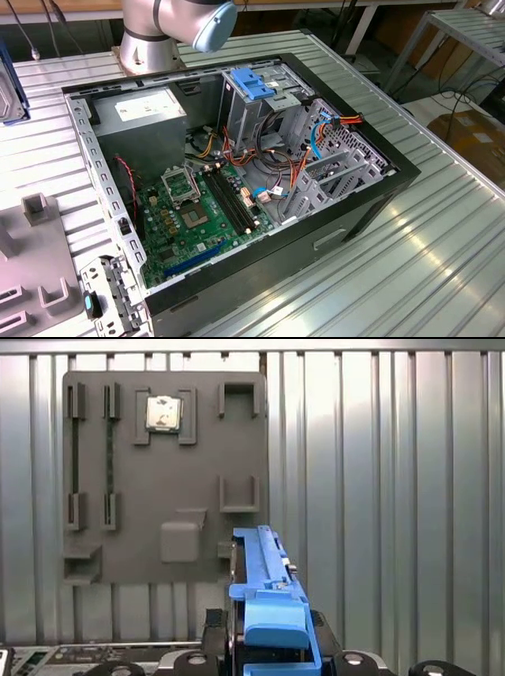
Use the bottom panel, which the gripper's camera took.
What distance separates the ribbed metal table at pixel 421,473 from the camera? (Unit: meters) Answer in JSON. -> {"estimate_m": 0.469}
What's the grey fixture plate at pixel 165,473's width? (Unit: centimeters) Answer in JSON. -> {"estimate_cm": 20.6}
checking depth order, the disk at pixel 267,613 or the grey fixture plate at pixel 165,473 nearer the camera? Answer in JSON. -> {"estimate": "disk"}
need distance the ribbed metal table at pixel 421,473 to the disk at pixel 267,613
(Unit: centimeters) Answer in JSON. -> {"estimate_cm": 39.3}
